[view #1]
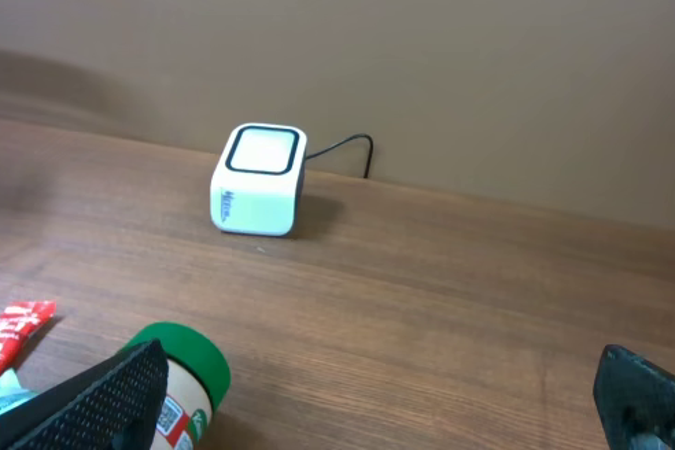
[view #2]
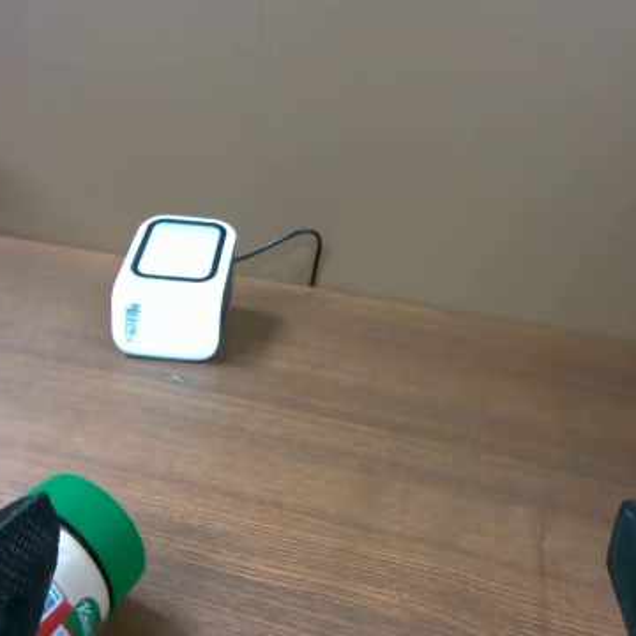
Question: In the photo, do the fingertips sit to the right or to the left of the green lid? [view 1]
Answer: Right.

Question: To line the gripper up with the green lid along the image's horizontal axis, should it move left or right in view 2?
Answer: Left.

